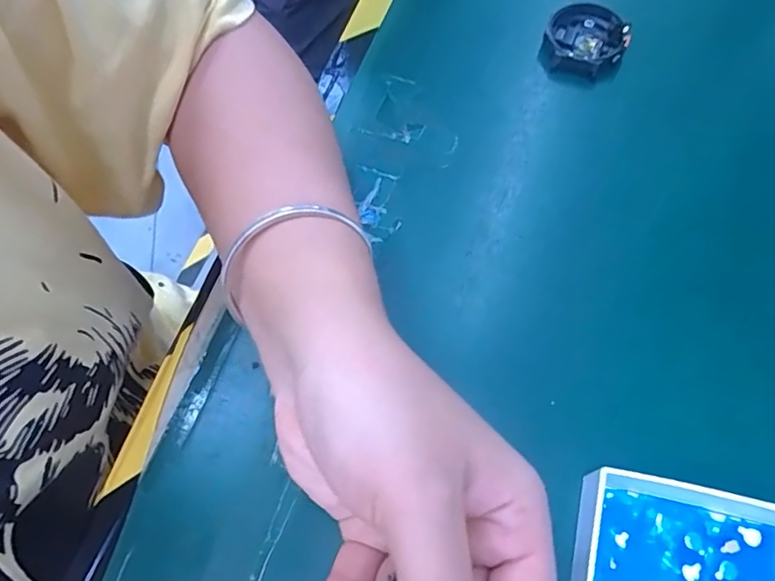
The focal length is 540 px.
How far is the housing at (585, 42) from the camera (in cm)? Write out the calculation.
Endpoints: (542, 41), (630, 41)
Actual size ~ 5.4 cm
Size in the image = 630 - 542 = 88 px
Distance = focal length * actual size / size in the image = 540 * 5.4 / 88 = 33.1 cm
